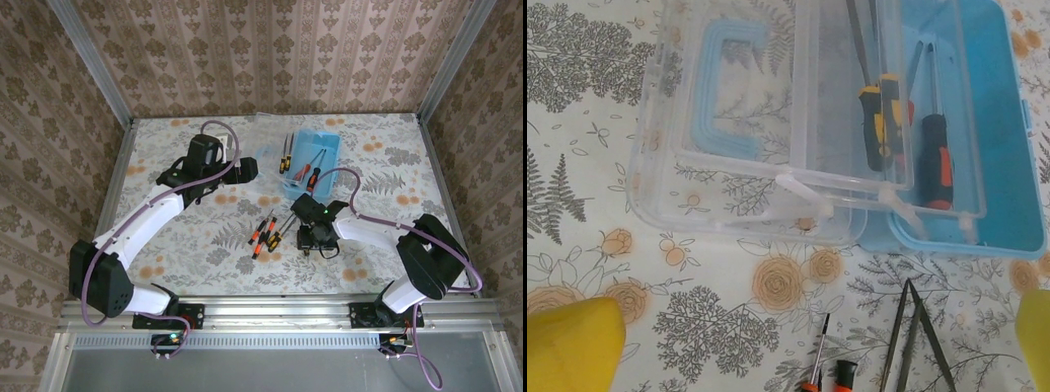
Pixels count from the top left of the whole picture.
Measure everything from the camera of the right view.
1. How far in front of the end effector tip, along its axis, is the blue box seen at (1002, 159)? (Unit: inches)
10.8 inches.
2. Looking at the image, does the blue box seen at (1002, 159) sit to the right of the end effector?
Yes.
